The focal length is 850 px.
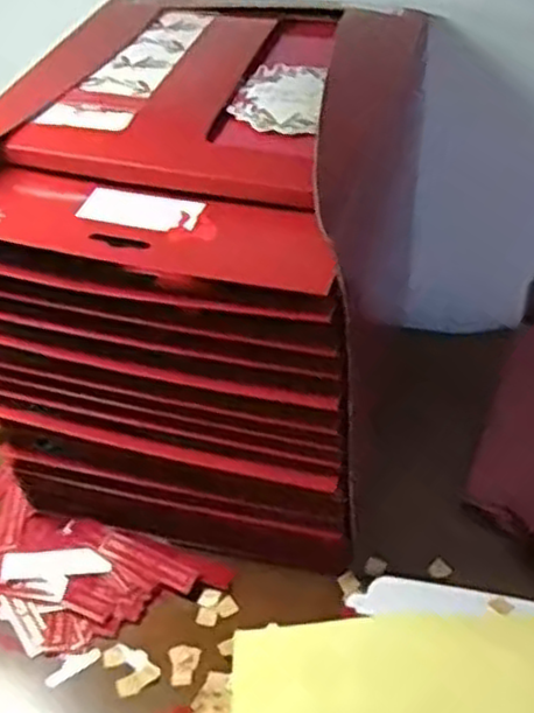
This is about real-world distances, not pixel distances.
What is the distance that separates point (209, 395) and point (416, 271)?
0.306 metres

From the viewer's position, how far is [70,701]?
43.6cm

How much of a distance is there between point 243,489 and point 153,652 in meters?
0.096

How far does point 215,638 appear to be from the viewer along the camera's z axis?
1.497ft

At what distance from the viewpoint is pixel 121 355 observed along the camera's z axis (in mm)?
404

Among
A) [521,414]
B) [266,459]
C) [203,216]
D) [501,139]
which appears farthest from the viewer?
[501,139]

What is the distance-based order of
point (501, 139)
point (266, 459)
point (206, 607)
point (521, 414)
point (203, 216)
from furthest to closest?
point (501, 139), point (521, 414), point (206, 607), point (266, 459), point (203, 216)

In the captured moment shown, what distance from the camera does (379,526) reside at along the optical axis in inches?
19.50

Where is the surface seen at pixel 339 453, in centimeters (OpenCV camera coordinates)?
(3.5, 4.6, 41.4)

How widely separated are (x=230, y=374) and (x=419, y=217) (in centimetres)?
30.1

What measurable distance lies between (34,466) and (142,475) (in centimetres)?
6.4

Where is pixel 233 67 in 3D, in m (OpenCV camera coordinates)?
(-0.017, -0.151, 0.437)

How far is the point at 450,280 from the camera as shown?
0.680 metres

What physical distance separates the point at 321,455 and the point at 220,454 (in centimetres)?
5.2

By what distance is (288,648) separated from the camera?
41.9cm

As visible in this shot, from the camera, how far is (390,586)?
44.5 centimetres

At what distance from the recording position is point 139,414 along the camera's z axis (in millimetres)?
429

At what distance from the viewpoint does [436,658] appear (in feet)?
1.332

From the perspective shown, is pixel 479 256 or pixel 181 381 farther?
pixel 479 256

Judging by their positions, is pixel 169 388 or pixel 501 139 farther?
pixel 501 139

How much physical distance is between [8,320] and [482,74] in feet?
1.294

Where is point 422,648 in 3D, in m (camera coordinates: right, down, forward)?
(0.074, 0.138, 0.411)

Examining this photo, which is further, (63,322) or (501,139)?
(501,139)
